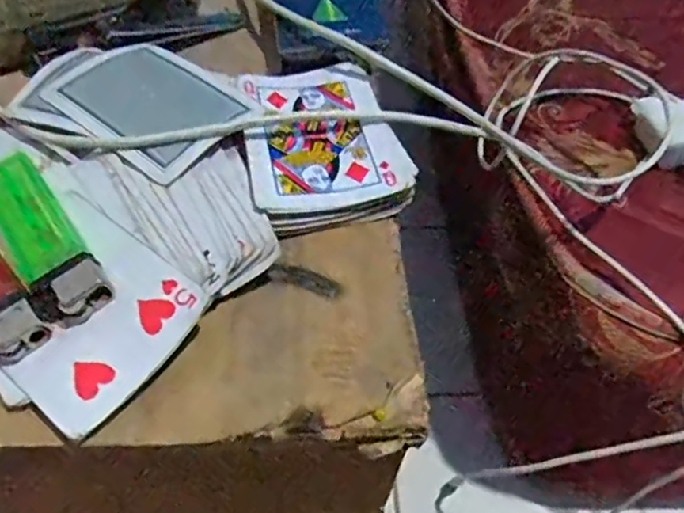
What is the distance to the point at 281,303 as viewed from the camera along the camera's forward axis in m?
0.229

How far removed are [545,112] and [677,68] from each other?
0.146m

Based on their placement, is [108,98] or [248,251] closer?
[248,251]

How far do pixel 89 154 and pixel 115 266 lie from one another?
0.061m

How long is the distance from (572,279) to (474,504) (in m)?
0.227

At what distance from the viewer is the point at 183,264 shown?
8.82 inches

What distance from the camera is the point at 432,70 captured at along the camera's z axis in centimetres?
55.1

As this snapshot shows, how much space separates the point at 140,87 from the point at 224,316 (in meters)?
0.121

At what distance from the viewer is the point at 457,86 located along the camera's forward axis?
0.553 meters

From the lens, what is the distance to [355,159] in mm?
263

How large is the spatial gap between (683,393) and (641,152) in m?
0.197

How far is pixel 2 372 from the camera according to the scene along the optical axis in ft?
0.675

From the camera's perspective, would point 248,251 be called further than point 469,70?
No

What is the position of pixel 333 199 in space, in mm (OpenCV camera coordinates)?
(-3, -23, 247)

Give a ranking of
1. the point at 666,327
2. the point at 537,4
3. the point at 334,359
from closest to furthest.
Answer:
the point at 334,359 → the point at 666,327 → the point at 537,4

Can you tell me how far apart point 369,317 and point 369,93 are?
0.391 feet

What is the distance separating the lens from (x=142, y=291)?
0.714 ft

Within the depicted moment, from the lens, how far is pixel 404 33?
551 mm

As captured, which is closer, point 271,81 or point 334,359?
point 334,359

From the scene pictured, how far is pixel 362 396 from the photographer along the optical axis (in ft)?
0.677

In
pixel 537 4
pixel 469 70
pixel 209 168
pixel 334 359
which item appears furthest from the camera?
pixel 537 4

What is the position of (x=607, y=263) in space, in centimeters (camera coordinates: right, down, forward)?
(17.0, 0.4, 39.8)

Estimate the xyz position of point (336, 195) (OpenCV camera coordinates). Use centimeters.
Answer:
(-0.2, -2.5, 24.9)
